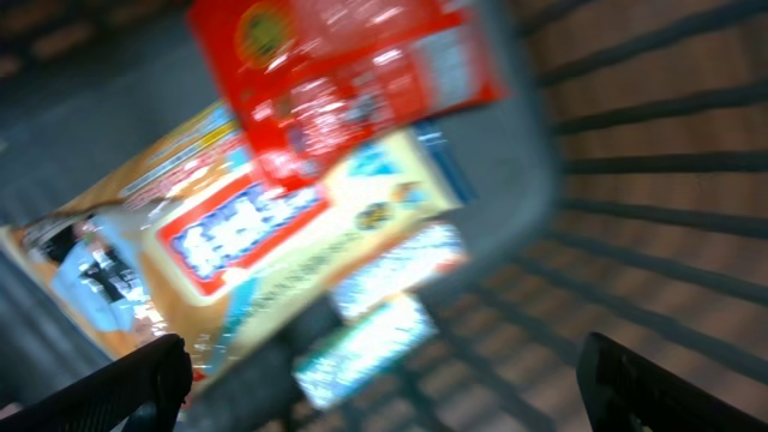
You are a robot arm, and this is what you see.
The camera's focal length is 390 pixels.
If only the right half of the picture were blacked out, would the packet at 187,252 be mostly blacked out too? Answer: no
After the packet at 187,252 and the red pack trade places, the packet at 187,252 ends up on which side of where it started in the image, left or right? Answer: right
After applying np.flipud to the image, which would appear higher, the red pack or the packet at 187,252? Answer: the packet
